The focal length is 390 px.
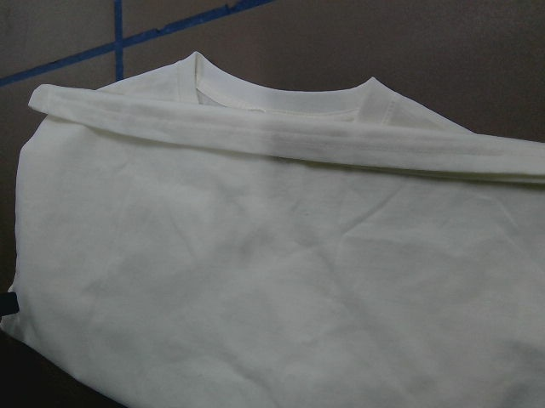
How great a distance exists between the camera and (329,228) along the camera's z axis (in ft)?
1.001

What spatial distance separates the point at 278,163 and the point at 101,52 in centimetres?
23.6

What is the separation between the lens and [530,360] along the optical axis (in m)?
0.248

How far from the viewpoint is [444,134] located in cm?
27.4

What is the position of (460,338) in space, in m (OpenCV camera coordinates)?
(0.126, 0.092, 0.265)

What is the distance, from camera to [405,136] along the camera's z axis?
0.286 m

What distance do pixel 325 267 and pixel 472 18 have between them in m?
0.209

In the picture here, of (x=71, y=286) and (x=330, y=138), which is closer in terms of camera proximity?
(x=330, y=138)

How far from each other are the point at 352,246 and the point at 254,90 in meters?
0.156

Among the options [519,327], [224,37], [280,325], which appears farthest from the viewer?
[224,37]

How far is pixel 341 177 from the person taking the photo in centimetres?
30.4

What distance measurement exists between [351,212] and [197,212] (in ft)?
0.443

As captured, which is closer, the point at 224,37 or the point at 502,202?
the point at 502,202

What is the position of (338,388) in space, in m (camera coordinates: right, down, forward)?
(0.048, 0.138, 0.292)

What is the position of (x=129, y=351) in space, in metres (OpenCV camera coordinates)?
(-0.131, 0.136, 0.358)

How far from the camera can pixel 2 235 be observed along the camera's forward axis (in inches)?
17.58

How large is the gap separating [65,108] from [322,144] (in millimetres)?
286

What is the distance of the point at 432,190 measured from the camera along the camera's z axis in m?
0.280

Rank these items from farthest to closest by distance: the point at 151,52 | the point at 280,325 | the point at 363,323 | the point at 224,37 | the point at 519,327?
the point at 151,52, the point at 224,37, the point at 280,325, the point at 363,323, the point at 519,327

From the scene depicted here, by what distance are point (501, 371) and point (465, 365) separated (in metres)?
0.021

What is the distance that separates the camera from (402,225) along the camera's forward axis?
285mm

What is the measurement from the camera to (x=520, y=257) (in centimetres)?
25.6

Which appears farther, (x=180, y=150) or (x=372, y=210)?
(x=180, y=150)
